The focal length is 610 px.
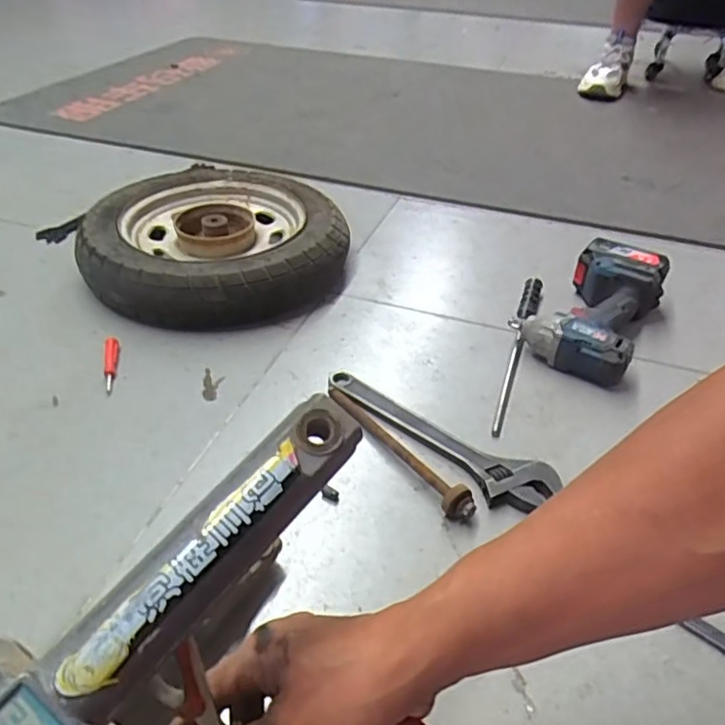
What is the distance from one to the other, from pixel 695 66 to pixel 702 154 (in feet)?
3.189

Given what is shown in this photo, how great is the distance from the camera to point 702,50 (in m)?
2.157

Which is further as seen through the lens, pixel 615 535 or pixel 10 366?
pixel 10 366

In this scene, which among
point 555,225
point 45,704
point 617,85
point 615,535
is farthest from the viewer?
point 617,85

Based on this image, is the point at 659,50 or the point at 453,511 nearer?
the point at 453,511

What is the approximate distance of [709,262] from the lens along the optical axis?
102.8cm

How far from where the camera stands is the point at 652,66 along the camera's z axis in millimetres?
2132

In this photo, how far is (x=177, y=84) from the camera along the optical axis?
83.17 inches

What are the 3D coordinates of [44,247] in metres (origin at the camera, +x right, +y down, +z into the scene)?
(-0.533, -0.192, 1.021)

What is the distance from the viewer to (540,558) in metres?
0.300

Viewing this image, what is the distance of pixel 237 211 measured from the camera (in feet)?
3.306

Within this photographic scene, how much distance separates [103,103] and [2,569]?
170.2cm

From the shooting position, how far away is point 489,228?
110.5 centimetres

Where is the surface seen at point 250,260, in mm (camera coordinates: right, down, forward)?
(-153, -140, 833)

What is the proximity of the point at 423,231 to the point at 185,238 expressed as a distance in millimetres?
420

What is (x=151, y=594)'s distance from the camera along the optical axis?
0.861 feet

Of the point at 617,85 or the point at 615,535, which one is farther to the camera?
the point at 617,85

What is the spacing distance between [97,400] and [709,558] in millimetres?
642

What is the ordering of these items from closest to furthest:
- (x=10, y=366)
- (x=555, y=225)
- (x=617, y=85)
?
(x=10, y=366) < (x=555, y=225) < (x=617, y=85)

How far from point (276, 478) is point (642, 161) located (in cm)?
135.2

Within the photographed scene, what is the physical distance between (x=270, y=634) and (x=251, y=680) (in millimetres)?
25

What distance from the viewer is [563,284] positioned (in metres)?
0.926

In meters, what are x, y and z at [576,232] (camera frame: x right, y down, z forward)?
(0.372, -0.226, 1.060)
